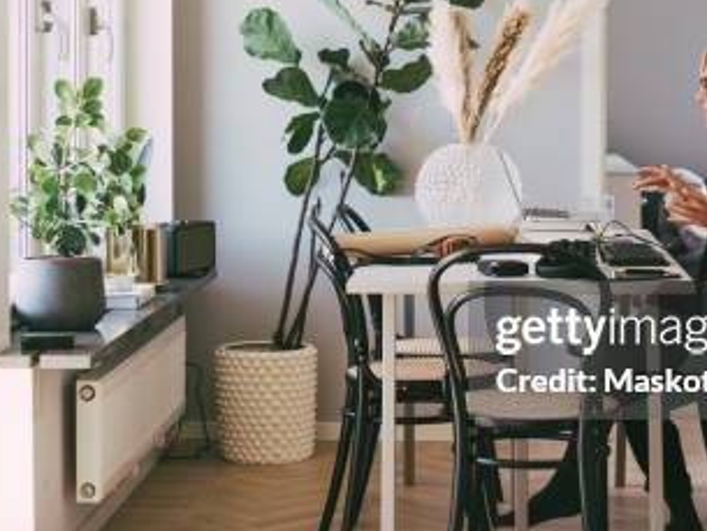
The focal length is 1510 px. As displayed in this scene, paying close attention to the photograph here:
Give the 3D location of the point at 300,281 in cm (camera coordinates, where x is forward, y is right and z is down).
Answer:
(571, -20, 6)

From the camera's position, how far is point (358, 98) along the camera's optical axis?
17.7 ft

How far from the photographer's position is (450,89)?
4276mm

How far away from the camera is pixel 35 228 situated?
3886 millimetres

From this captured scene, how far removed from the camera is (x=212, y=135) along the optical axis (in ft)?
18.6

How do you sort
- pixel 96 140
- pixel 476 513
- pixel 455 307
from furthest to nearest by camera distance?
pixel 96 140 → pixel 476 513 → pixel 455 307

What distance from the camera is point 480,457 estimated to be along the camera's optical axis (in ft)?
12.1

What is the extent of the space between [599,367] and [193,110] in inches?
99.8

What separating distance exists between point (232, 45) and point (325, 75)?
37cm

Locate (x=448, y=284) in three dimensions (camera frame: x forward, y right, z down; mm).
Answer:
(3512, 220, 43)

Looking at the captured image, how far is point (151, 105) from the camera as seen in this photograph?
5426 millimetres

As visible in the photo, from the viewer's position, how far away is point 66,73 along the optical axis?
4606 millimetres

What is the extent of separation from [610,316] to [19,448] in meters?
1.45

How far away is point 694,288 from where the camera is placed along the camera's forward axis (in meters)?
3.87

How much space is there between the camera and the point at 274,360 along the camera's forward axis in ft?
17.6

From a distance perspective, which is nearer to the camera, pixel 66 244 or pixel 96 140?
pixel 66 244

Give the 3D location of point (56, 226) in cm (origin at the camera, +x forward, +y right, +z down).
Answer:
(386, -76, -10)

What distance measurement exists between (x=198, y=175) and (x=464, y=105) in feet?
5.42

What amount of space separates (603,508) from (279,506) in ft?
4.61

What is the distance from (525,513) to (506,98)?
122 cm

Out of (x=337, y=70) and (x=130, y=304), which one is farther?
(x=337, y=70)

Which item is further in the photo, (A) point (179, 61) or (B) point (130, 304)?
(A) point (179, 61)

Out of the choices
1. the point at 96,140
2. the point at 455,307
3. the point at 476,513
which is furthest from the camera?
the point at 96,140
